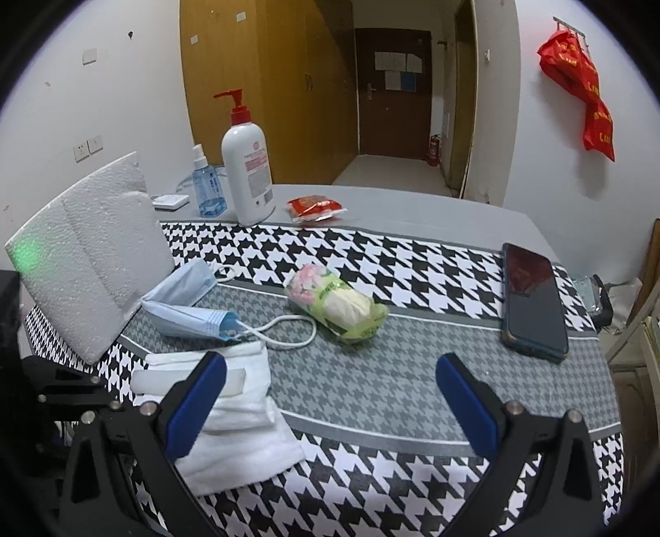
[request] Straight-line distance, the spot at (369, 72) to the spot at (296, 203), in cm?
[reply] 362 cm
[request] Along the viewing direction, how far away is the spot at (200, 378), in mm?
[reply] 84 mm
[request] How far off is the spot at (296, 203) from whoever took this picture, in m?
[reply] 0.35 m
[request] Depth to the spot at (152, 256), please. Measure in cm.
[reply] 24 cm
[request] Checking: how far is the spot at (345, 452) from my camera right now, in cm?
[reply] 13 cm
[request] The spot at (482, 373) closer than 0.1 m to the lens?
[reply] no
